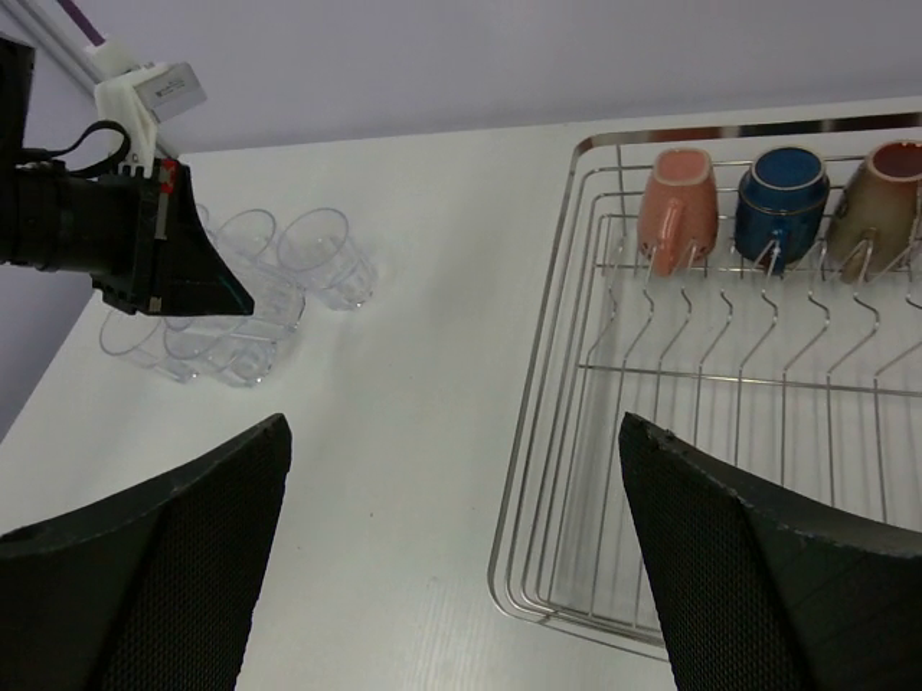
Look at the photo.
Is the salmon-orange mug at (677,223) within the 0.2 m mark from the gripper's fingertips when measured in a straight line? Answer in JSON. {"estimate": false}
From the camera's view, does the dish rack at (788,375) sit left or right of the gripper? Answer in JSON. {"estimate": "right"}
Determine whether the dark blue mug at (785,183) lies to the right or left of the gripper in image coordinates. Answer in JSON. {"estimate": "right"}
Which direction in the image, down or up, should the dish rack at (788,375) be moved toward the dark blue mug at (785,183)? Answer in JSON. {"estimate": "up"}
